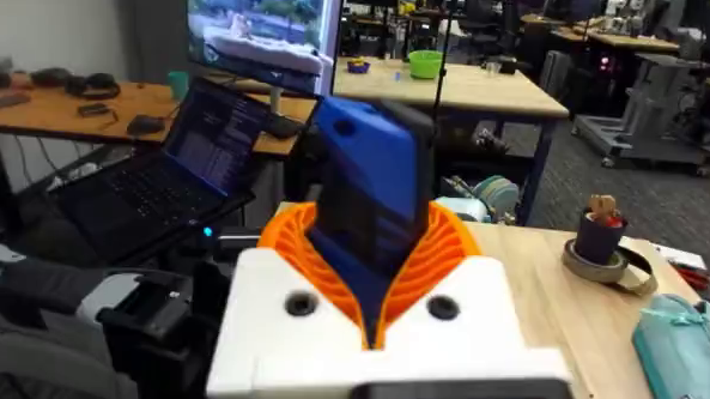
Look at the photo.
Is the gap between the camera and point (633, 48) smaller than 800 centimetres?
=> Yes.
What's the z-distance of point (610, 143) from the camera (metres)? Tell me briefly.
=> The distance from the camera to point (610, 143) is 3.775 metres.
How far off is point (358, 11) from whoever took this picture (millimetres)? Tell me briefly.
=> The distance from the camera to point (358, 11) is 5594 millimetres.
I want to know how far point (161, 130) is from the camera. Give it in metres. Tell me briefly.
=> Looking through the camera, point (161, 130) is about 1.516 metres away.
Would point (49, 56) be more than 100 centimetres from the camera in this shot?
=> Yes.
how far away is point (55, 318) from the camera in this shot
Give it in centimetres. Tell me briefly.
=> The distance from the camera to point (55, 318) is 37.4 centimetres.
